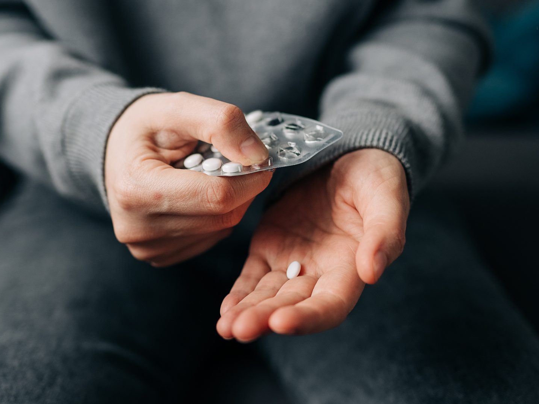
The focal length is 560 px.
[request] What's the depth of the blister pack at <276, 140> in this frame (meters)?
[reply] 0.283m
